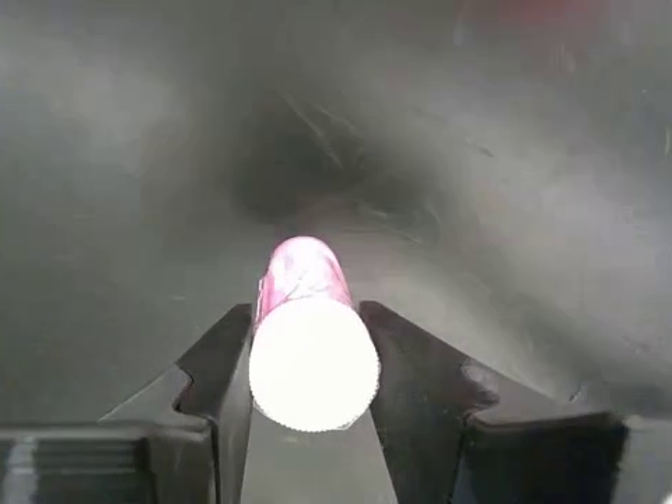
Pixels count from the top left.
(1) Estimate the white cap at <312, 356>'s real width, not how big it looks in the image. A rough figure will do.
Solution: 2 centimeters.
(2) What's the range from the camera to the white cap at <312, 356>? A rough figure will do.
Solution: 8 centimeters.
